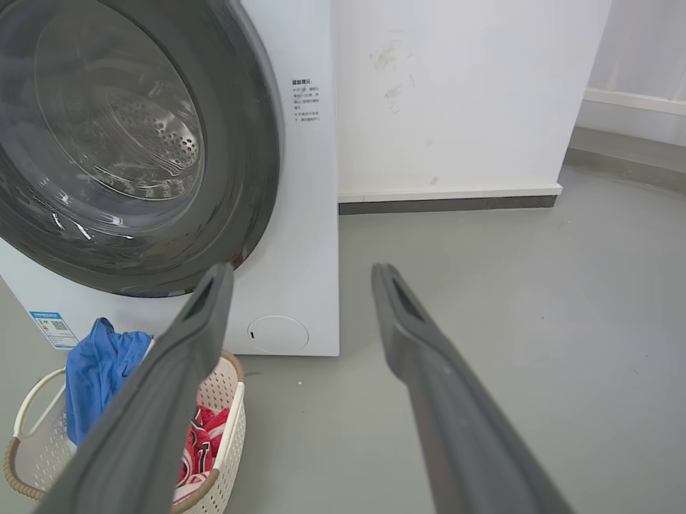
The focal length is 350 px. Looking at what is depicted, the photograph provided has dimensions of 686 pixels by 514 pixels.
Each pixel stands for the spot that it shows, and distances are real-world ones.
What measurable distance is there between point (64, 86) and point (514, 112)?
40.59 inches

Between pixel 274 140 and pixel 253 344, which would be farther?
pixel 253 344

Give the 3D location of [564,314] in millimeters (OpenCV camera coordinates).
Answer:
(473, 124, 821)

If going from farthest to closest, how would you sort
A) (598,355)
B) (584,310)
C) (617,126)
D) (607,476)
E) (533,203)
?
(617,126) > (533,203) > (584,310) > (598,355) > (607,476)

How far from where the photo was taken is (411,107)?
982mm

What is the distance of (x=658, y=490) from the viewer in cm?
53.9

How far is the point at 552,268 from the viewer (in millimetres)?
943

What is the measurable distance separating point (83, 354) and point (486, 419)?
63.1 centimetres

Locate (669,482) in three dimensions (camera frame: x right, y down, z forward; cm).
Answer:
(47.9, 33.1, 54.9)

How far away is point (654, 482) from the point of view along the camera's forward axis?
0.55 meters

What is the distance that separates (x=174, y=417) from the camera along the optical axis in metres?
0.07

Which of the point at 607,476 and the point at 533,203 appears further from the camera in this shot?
the point at 533,203

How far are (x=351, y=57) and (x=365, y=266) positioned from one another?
538mm

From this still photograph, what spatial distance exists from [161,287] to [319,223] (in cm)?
25.5

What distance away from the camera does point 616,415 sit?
0.63m

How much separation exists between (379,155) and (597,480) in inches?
33.47

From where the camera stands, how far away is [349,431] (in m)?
0.60

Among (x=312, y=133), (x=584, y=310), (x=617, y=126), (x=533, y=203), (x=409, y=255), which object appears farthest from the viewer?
(x=617, y=126)

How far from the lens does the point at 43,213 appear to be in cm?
46.1

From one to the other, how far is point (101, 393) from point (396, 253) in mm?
751

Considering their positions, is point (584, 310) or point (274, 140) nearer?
point (274, 140)

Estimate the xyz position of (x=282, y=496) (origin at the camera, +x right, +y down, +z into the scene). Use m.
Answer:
(-0.090, 0.359, 0.517)

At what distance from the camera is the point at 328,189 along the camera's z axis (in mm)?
463
